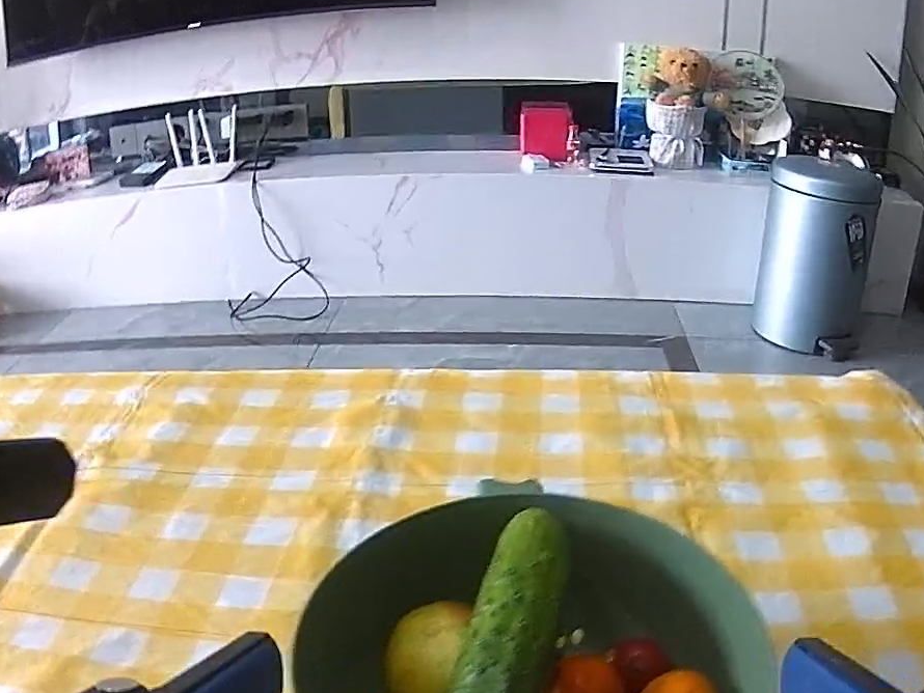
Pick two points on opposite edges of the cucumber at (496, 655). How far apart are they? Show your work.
True size ≈ 3.7 cm
Opposite edges: (462, 646), (552, 671)
Apparent size = sqrt((552 - 462)^2 + (671 - 646)^2) = 93 px
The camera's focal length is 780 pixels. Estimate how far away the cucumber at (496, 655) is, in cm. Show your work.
Distance from the camera = focal length * true size / apparent size = 780 * 3.7 / 93 = 31.0 cm
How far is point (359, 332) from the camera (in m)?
1.679
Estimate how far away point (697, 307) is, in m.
1.826
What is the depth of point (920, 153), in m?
1.809
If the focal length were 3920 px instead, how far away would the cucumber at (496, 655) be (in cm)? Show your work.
Distance from the camera = focal length * true size / apparent size = 3920 * 3.7 / 93 = 156.0 cm
